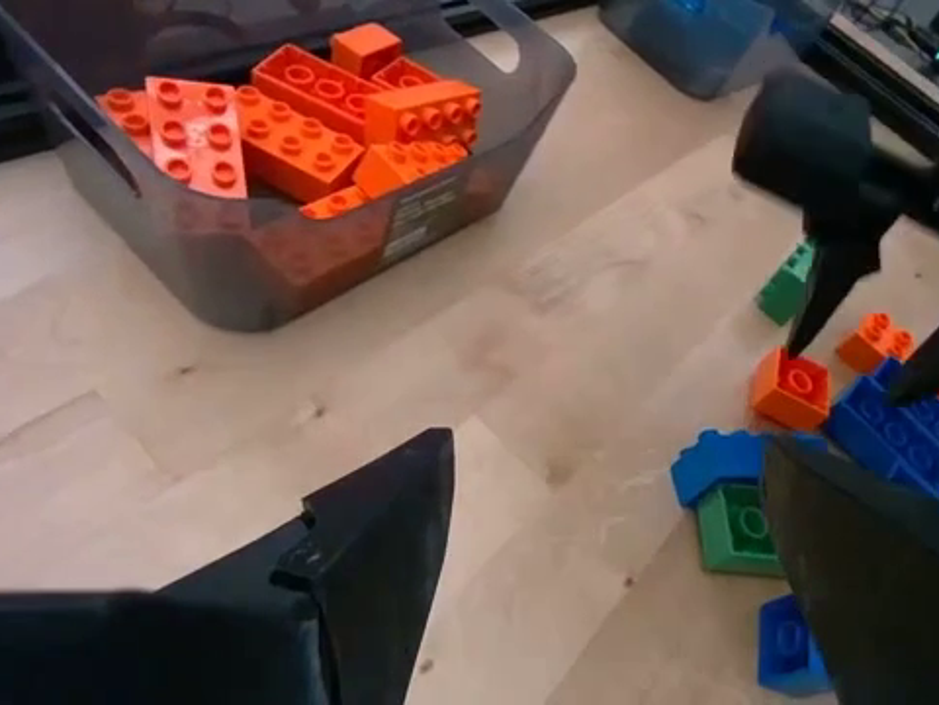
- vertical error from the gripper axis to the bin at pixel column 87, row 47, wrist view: up: 3.4 inches
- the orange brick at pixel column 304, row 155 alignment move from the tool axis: left: 4.8 inches, up: 1.7 inches
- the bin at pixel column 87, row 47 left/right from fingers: left: 7.8 inches
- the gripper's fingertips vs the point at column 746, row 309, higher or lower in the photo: lower
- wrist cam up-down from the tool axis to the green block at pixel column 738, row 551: down: 4.3 inches
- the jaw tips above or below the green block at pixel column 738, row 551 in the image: above
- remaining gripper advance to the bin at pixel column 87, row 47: 7.2 inches
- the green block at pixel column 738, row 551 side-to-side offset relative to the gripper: right: 2.6 inches
